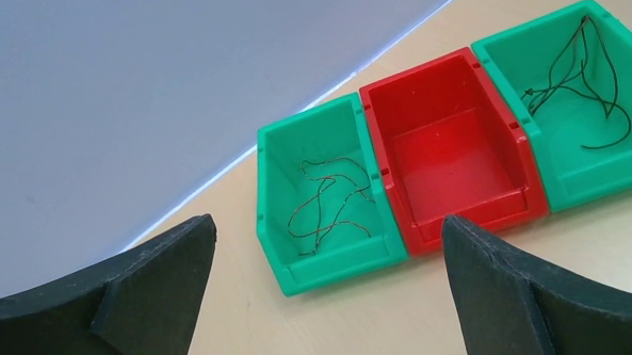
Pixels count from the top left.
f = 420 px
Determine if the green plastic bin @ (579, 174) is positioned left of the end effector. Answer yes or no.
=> No
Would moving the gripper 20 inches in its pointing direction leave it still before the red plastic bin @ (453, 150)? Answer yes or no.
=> No
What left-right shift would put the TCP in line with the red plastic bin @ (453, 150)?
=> Right by 4.8 inches
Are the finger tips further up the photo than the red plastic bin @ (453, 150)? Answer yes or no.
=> No
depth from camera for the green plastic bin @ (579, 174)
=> Approximately 12.9 inches
